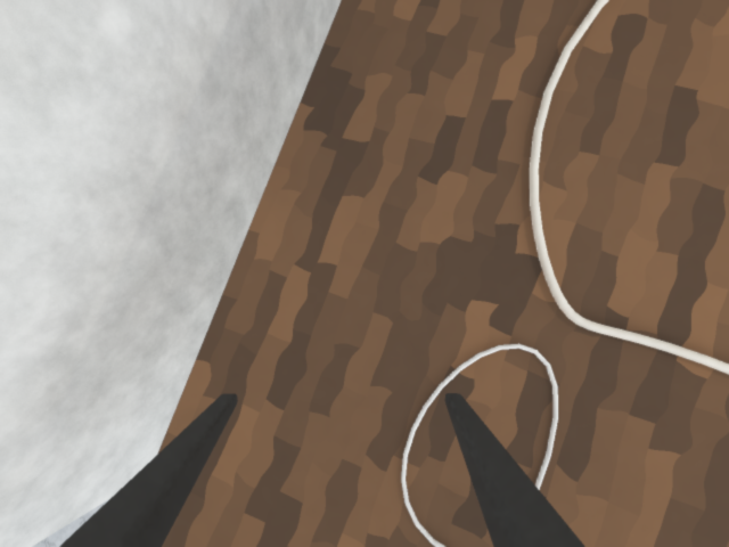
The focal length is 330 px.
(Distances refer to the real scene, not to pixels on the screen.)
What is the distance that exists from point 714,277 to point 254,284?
0.336 m

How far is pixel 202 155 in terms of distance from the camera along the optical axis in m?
0.578

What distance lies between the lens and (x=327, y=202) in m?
0.273

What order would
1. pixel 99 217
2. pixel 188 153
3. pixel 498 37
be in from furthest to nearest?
1. pixel 188 153
2. pixel 99 217
3. pixel 498 37

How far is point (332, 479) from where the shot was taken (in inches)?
9.62

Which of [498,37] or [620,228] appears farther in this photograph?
[498,37]

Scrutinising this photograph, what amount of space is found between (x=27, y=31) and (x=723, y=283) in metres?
0.620

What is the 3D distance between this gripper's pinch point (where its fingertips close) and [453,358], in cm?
13.0

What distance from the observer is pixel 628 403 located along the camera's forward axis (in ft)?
0.746

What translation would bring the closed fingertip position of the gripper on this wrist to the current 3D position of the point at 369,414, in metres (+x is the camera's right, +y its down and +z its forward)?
(0.014, 0.052, 0.107)

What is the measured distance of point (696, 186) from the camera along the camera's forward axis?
24.0cm

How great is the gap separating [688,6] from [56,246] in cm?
66.5

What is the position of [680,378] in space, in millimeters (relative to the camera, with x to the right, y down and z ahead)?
(215, 72, 226)

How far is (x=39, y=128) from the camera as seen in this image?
0.348 meters

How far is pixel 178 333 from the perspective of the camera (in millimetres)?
680

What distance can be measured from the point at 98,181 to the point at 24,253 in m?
0.115

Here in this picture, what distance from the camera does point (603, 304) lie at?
9.35 inches

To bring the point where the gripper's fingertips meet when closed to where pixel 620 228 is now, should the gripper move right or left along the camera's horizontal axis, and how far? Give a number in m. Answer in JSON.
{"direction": "right", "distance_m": 0.197}

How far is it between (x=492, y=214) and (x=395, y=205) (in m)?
0.075

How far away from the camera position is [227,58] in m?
0.558

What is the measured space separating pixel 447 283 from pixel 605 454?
0.509 feet

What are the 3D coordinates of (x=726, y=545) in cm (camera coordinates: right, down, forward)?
(22.9, 17.2, 21.1)

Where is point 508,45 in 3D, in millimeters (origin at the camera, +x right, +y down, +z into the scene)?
(118, -187, 272)

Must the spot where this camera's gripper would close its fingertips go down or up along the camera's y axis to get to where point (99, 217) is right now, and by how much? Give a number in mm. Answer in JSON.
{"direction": "up", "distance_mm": 127}

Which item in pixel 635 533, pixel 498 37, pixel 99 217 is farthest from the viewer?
pixel 99 217

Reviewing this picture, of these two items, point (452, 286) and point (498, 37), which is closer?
point (452, 286)
